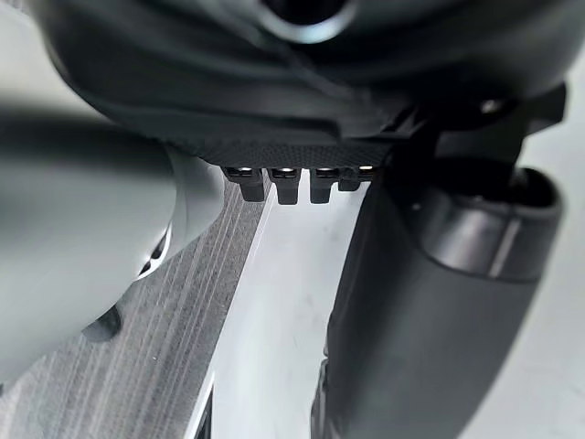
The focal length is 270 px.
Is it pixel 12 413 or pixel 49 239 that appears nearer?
pixel 49 239

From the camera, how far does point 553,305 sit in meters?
0.10

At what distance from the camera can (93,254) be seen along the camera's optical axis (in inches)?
2.85

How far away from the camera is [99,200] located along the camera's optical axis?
7.0 cm

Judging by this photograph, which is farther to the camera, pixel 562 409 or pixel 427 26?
pixel 562 409

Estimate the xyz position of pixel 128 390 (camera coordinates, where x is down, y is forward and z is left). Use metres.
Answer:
(0.329, 0.579, 0.375)

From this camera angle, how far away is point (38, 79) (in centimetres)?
6.6

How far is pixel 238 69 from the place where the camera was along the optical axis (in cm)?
4.3

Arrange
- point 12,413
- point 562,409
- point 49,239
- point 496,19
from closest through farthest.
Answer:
point 496,19 → point 49,239 → point 562,409 → point 12,413

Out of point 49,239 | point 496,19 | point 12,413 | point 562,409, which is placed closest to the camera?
point 496,19

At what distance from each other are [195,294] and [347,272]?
59.9 cm

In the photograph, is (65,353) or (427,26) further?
(65,353)

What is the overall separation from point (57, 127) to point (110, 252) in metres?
0.03

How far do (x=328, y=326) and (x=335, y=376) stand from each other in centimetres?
1.3

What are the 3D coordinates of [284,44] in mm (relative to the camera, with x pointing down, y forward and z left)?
(-28, 41, 3)

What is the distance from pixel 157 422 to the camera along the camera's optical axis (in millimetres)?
601

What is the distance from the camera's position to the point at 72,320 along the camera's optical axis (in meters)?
0.08

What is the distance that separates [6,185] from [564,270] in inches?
6.32

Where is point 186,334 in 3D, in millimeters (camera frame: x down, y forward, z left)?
(218, 600, 261)

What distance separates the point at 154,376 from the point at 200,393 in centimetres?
10.7

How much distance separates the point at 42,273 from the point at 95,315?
33 millimetres

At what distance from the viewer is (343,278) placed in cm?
7.0

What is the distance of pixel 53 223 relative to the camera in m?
0.06
